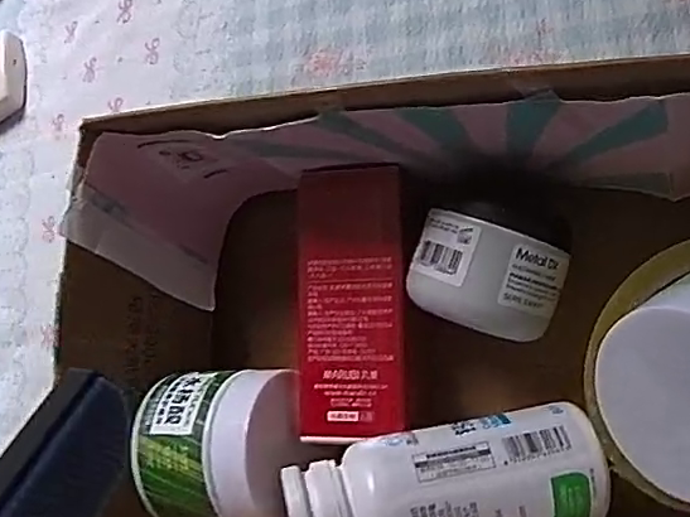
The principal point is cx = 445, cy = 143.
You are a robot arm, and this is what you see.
What is the 3D position of the black-lidded white jar relative to the camera, given as x, y, z in mm with axes x right, y down, z forward? (15, 33, 259)
